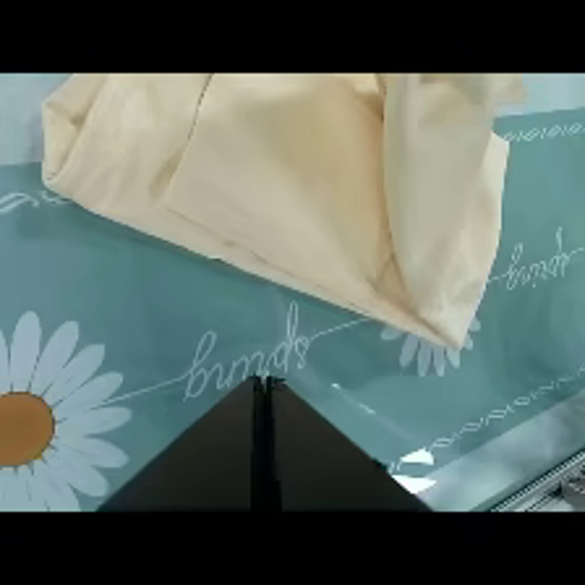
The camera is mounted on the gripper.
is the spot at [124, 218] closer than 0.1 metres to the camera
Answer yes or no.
no
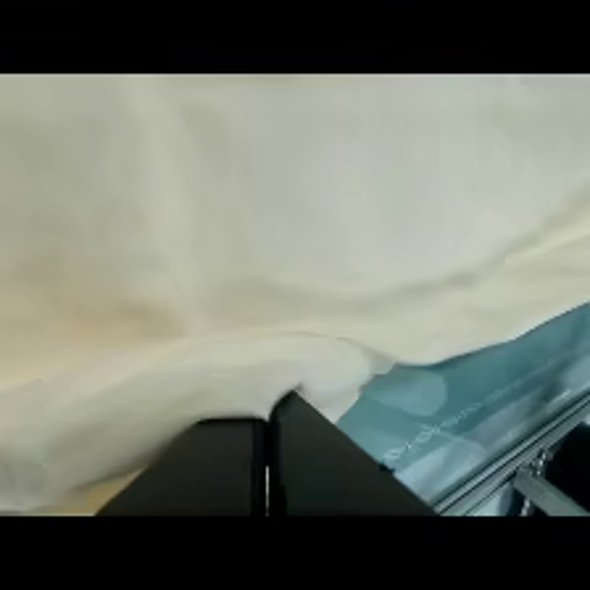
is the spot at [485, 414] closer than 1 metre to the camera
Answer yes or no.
yes
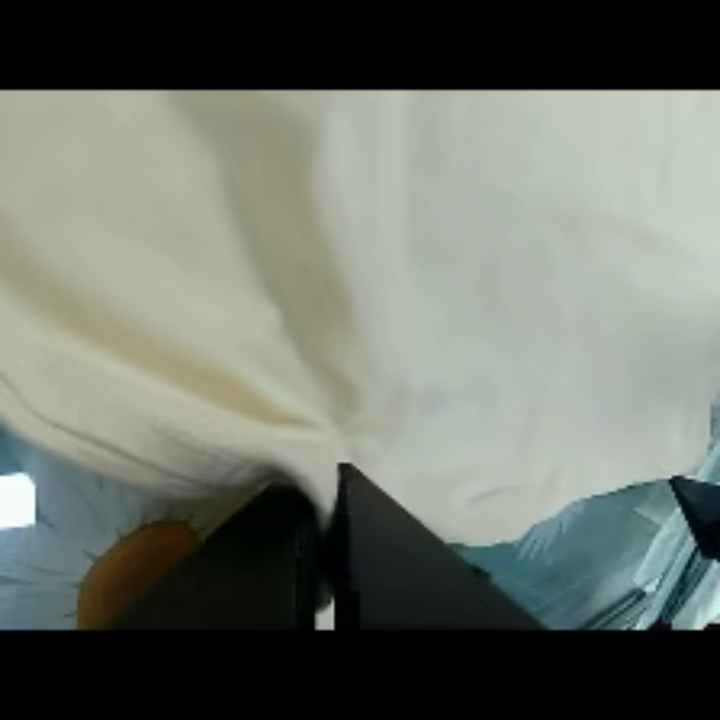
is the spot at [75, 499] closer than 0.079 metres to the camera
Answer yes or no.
no
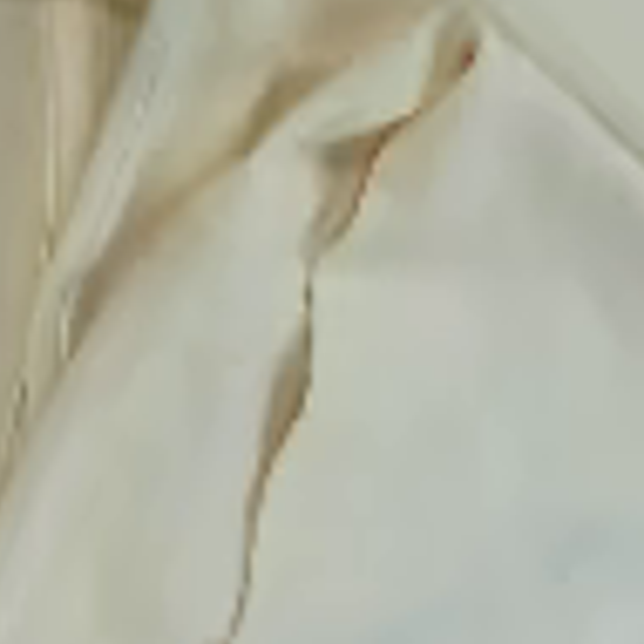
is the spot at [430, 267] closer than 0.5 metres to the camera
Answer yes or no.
yes
